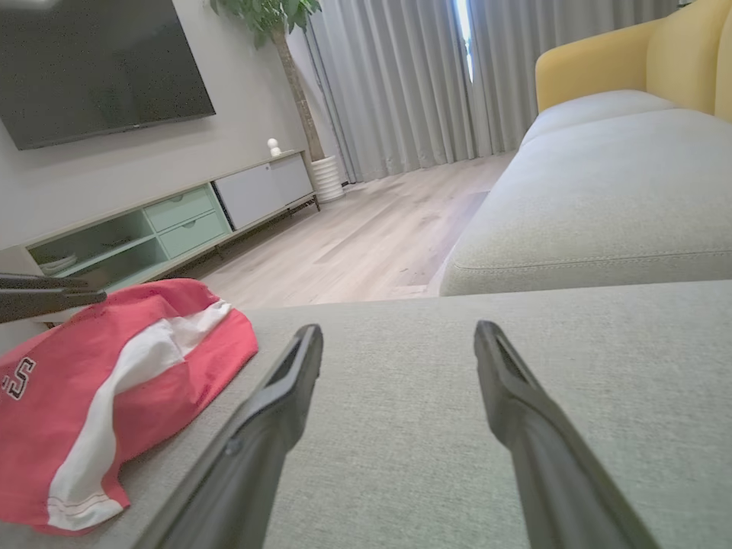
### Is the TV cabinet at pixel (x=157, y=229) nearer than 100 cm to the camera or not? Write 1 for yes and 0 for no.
0

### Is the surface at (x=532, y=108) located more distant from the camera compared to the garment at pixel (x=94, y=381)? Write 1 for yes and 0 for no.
1

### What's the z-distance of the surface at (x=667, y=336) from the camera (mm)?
The camera is 222 mm from the surface at (x=667, y=336).

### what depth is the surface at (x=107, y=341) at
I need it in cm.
That's 28.2 cm.

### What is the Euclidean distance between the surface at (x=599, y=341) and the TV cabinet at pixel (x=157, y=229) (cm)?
About 221.5 cm apart.

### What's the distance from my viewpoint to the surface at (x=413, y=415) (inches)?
That's 8.7 in.

